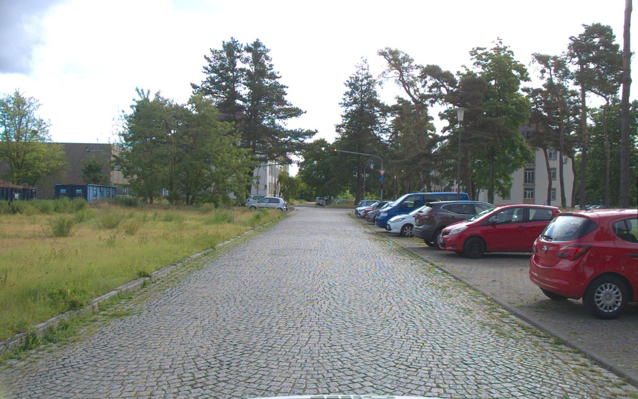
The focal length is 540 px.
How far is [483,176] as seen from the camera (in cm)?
6409

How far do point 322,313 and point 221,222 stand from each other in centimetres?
1873

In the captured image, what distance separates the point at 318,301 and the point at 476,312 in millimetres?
2352

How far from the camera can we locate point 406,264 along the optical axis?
13.5 meters

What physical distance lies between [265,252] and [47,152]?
2861 inches

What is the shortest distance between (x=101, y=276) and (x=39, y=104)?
7569cm

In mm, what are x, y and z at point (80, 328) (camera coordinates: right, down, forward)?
(-3141, 1624, 6918)

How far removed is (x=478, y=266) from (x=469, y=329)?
734 centimetres

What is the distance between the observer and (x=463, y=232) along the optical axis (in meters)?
15.2

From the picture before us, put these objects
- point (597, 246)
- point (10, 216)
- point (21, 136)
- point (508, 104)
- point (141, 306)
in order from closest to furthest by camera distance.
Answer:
point (597, 246) → point (141, 306) → point (10, 216) → point (508, 104) → point (21, 136)

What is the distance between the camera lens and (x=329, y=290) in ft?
29.8

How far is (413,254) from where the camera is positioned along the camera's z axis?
16.8 meters

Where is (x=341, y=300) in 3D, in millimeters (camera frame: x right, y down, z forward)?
(256, 1514, 8170)

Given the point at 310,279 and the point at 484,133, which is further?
the point at 484,133

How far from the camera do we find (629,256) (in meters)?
7.57

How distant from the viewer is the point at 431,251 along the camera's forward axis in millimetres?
17792

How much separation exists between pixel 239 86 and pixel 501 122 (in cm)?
3202

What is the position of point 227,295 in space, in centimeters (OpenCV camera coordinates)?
(-155, 152, 863)

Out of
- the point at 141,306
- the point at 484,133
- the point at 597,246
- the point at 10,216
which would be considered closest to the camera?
the point at 597,246

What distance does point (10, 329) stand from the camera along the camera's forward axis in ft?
19.3

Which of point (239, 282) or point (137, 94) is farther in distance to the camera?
point (137, 94)

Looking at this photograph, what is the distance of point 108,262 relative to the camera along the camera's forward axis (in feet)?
36.8
